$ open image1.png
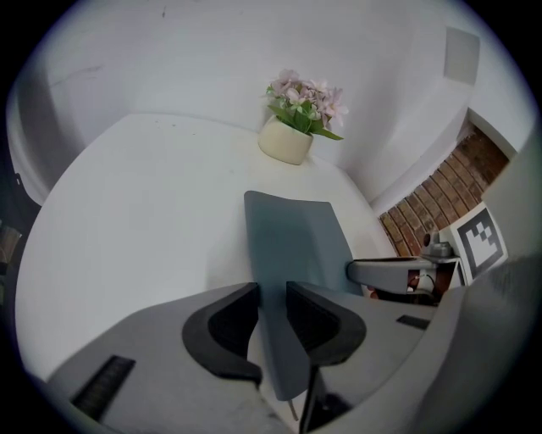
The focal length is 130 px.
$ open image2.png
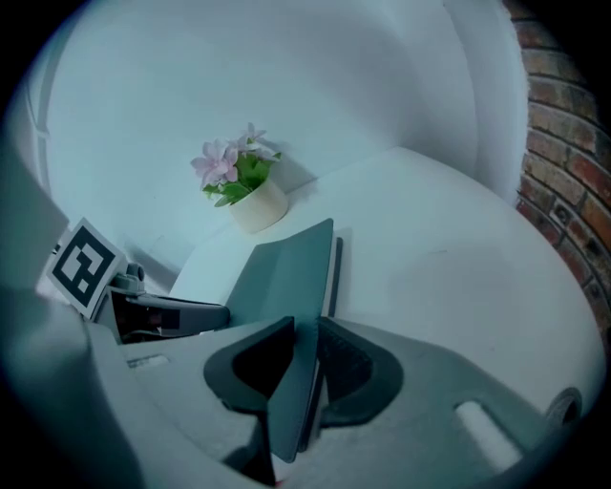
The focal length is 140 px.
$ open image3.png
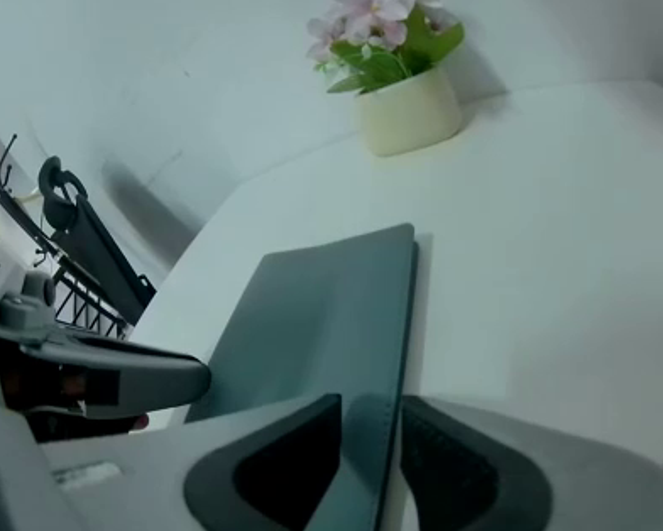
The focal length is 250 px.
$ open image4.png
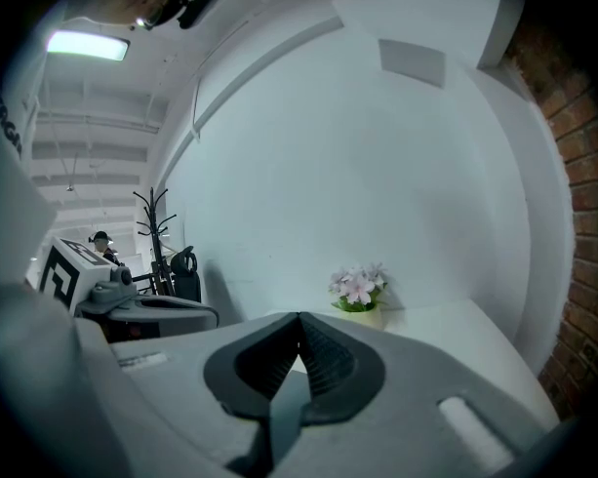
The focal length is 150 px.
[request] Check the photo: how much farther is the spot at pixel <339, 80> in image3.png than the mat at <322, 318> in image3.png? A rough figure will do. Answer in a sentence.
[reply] The spot at pixel <339, 80> in image3.png is more remote from the camera than the mat at <322, 318> in image3.png by 5 in.
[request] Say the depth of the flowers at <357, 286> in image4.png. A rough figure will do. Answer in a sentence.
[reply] The scene depth at the flowers at <357, 286> in image4.png is 14 in.
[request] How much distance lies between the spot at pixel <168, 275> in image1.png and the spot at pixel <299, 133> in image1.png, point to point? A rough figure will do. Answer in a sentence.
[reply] Between the spot at pixel <168, 275> in image1.png and the spot at pixel <299, 133> in image1.png, the distance is 12 in.
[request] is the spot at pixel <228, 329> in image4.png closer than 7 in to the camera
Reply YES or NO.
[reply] YES
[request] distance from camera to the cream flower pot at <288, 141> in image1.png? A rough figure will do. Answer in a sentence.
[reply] The cream flower pot at <288, 141> in image1.png sits 10 in from the camera.
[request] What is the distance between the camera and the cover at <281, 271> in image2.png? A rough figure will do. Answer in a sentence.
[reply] The camera sees the cover at <281, 271> in image2.png at a depth of 6 in.
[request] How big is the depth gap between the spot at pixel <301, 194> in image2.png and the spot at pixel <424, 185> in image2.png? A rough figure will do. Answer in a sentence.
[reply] Along the depth axis, the spot at pixel <301, 194> in image2.png lies beyond the spot at pixel <424, 185> in image2.png by 7 in.
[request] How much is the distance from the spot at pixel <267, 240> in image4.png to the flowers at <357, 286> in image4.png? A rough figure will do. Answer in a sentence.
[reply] The spot at pixel <267, 240> in image4.png and the flowers at <357, 286> in image4.png are 18 in apart.
